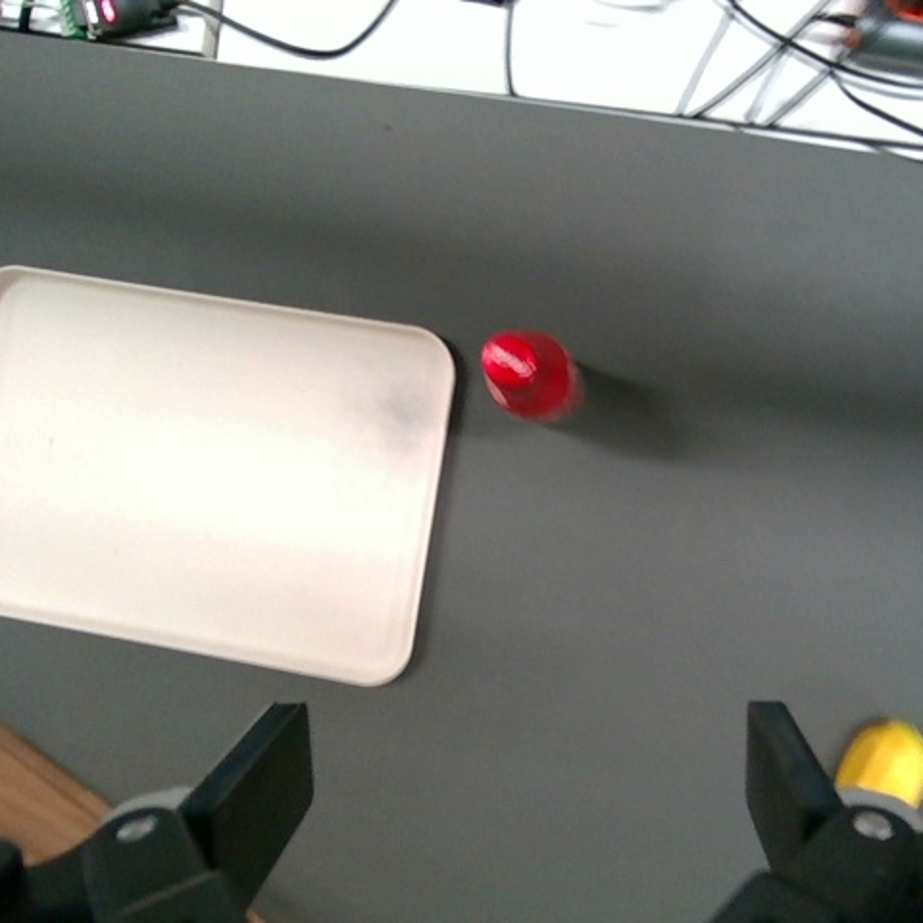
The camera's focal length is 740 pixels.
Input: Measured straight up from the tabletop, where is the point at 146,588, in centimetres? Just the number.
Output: 0.0
